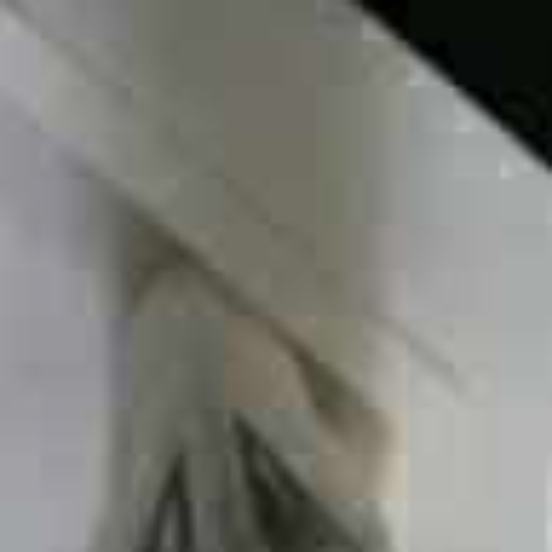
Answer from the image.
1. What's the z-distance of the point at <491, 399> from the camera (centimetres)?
Roughly 13.5 cm from the viewpoint.
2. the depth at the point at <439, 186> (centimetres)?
Roughly 13.0 cm from the viewpoint.
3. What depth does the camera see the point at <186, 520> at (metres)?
Looks like 0.092 m.
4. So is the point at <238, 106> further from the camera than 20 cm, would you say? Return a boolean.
false
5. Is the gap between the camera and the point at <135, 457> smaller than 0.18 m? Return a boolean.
true
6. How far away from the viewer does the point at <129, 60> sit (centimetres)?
That's 12.1 cm.
